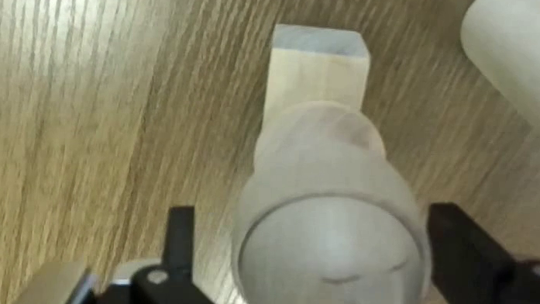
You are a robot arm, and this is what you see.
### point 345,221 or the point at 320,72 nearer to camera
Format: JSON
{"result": "point 345,221"}

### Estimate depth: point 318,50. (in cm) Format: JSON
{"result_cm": 17.8}

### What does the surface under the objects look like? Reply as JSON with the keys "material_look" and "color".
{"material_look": "wood grain", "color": "brown"}

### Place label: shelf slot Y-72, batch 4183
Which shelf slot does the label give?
The label gives shelf slot Y-72.

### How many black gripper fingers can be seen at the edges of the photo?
Two black gripper fingers can be seen.

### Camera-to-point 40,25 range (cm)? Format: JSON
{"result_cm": 20.1}

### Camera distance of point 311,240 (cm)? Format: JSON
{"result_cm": 12.5}

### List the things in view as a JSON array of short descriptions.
["pale rounded object at the bottom centre", "pale wooden piece with a grayish end", "pale rounded object at the top right", "pale and gray piece at the bottom left", "black gripper fingers"]

